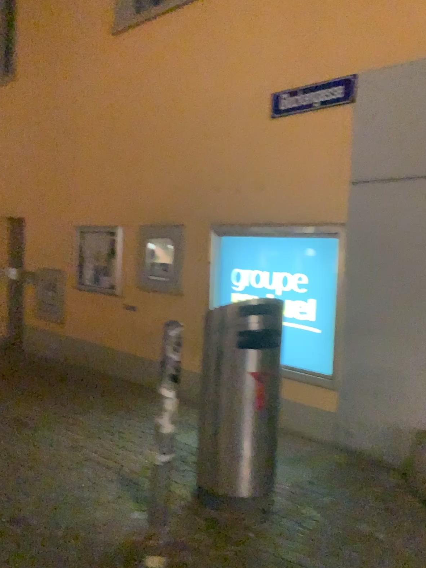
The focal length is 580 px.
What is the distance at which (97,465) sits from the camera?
413 centimetres

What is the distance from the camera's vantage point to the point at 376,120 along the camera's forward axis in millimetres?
4226

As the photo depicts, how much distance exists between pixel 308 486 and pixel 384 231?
1862 mm

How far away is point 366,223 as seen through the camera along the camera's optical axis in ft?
14.1

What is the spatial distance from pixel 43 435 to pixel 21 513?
144 centimetres

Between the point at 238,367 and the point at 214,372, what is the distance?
0.20 m

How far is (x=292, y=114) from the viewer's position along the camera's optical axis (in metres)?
4.81

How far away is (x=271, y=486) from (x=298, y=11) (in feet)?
12.1

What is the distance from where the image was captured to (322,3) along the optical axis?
457cm

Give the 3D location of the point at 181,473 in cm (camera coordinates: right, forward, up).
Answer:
(-21, 384, -125)

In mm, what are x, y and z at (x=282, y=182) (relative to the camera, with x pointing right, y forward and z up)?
(587, 4915, 862)

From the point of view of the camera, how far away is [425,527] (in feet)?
10.9

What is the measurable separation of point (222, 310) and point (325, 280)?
154cm

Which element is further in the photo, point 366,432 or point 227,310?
point 366,432

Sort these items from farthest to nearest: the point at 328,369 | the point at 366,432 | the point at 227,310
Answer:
the point at 328,369
the point at 366,432
the point at 227,310

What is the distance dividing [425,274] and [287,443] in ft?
5.64

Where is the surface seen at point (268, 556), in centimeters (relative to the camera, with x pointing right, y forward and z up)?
(28, 296, -139)

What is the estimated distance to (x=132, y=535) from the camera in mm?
3120

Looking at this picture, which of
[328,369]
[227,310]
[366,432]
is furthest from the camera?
[328,369]

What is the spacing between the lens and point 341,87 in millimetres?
4443

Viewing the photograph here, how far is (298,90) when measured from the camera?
475cm
